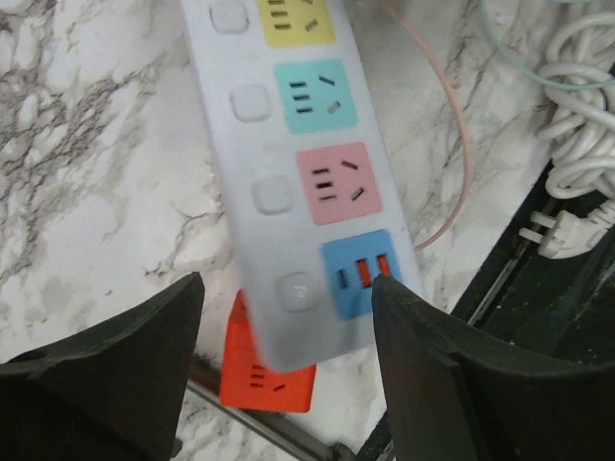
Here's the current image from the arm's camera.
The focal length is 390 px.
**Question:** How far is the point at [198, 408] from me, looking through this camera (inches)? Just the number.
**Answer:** 12.2

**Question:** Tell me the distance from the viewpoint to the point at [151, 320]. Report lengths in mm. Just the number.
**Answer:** 96

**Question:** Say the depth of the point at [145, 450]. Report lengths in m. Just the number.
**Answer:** 0.091

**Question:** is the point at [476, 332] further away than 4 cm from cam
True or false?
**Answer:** True.

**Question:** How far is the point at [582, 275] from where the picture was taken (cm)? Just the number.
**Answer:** 30.1

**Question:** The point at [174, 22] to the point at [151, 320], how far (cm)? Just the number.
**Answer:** 22.6

